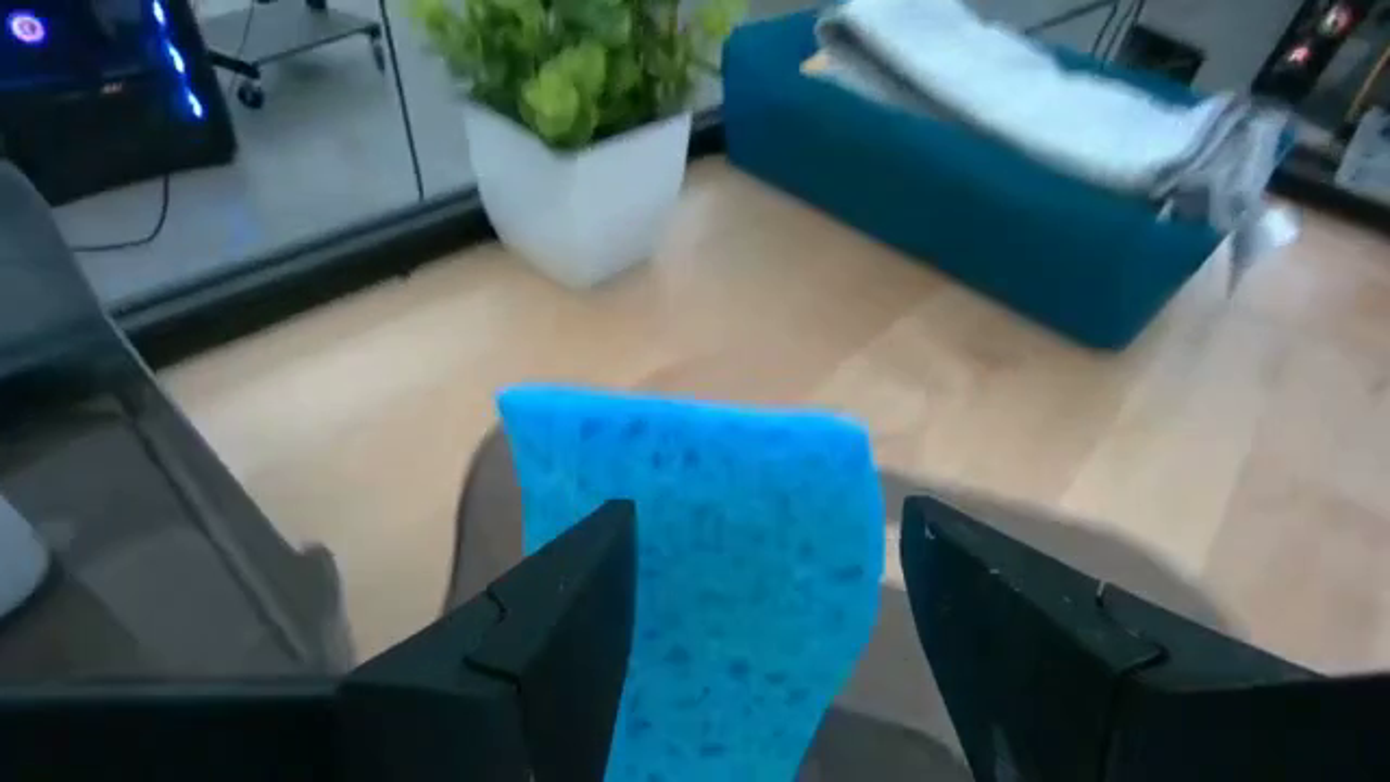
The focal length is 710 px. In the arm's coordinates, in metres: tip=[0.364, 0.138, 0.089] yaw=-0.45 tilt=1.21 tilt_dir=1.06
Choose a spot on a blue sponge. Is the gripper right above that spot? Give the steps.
Blue sponge: at (728, 533)
Going straight down, the gripper lands at: (743, 590)
Offset right in the image ≈ -0.003 m
Offset up in the image ≈ 0.007 m
Image right, in the arm's axes = (cos(yaw), sin(yaw)) = (cos(-0.45), sin(-0.45)) = (0.900, -0.435)
Image up, in the arm's axes = (-sin(yaw), cos(yaw)) = (0.435, 0.900)
Move = offset right · image right + offset up · image up = -0.003 · (0.900, -0.435) + 0.007 · (0.435, 0.900) = (0.000, 0.008) m
New position = tip + move = (0.364, 0.138) + (0.000, 0.008) = (0.364, 0.146) m
Distance to move = √(0.000² + 0.008²) = 0.008 m
Lined up (within 0.02 m)? 0.008 < 0.02, so yes
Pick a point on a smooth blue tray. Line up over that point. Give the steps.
Smooth blue tray: at (956, 207)
Going straight down, the gripper lands at: (743, 590)
Offset right in the image ≈ 0.115 m
Offset up in the image ≈ 0.229 m
Image right, in the arm's axes = (cos(yaw), sin(yaw)) = (cos(-0.45), sin(-0.45)) = (0.900, -0.435)
Image up, in the arm's axes = (-sin(yaw), cos(yaw)) = (0.435, 0.900)
Move = offset right · image right + offset up · image up = 0.115 · (0.900, -0.435) + 0.229 · (0.435, 0.900) = (0.203, 0.156) m
New position = tip + move = (0.364, 0.138) + (0.203, 0.156) = (0.567, 0.294) m
Distance to move = √(0.203² + 0.156²) = 0.256 m
Lined up before the move (within 0.02 m)? 0.256 ≥ 0.02, so no
